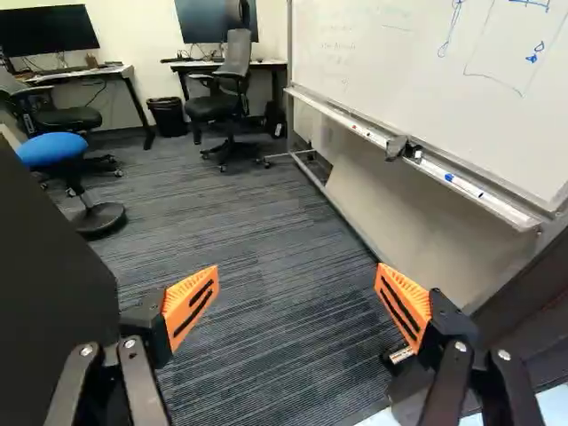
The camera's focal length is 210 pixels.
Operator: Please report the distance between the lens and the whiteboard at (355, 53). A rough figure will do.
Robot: 95 cm
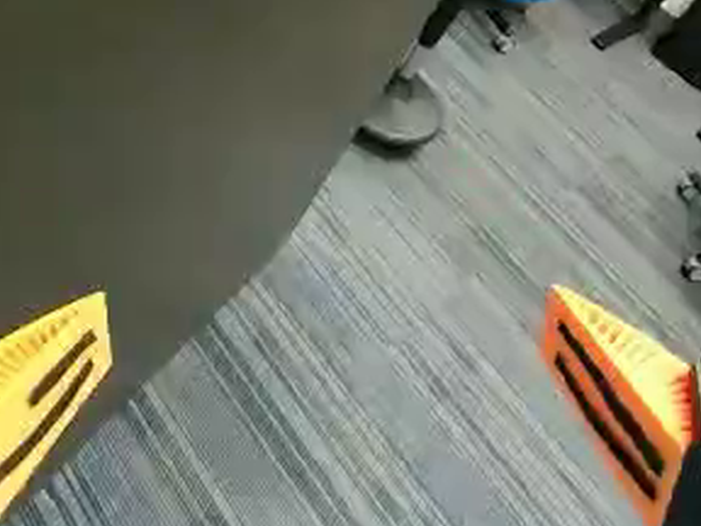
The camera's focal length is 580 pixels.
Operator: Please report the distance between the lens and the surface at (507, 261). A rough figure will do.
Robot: 144 cm
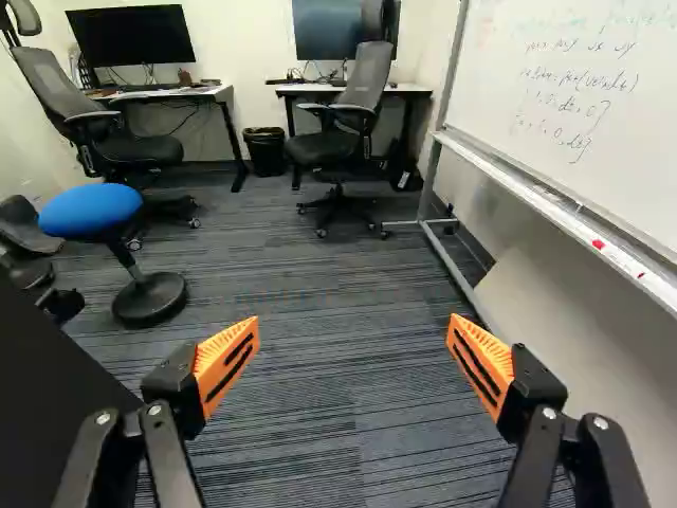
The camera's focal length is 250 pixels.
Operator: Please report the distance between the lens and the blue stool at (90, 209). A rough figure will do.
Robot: 85 cm
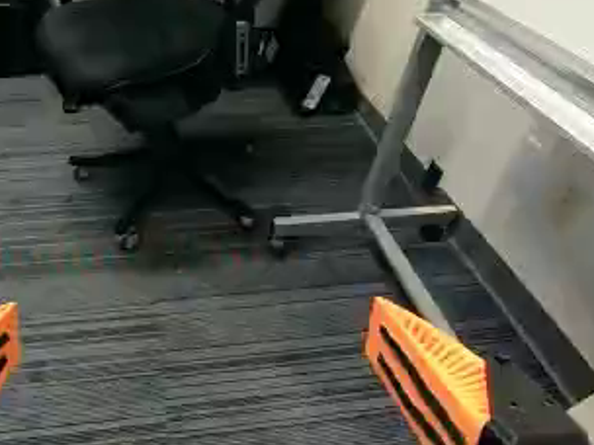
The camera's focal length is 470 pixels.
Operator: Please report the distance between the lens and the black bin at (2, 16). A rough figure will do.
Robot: 171 cm
